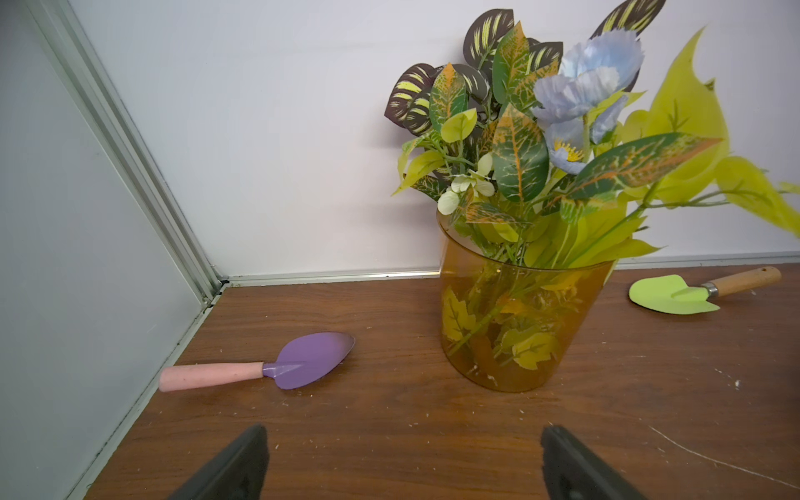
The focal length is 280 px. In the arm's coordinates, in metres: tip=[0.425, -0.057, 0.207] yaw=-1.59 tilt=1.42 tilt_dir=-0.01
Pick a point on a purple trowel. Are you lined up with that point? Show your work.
Purple trowel: pixel (311, 359)
Spot straight below the gripper: below the picture
Error right in the picture ≈ -0.115 m
Error up in the picture ≈ 0.174 m
Picture right, in the arm's axes = (cos(yaw), sin(yaw)) = (cos(-1.59), sin(-1.59)) = (-0.019, -1.000)
Picture up, in the arm's axes = (-sin(yaw), cos(yaw)) = (1.000, -0.019)
Move = error right * picture right + error up * picture up = -0.115 * (-0.019, -1.000) + 0.174 * (1.000, -0.019) = (0.176, 0.112) m
Goal = tip + move = (0.425, -0.057) + (0.176, 0.112) = (0.601, 0.055) m
Distance to move = sqrt(0.176^2 + 0.112^2) = 0.209 m
Lined up (within 0.02 m)? 0.209 >= 0.02, so no
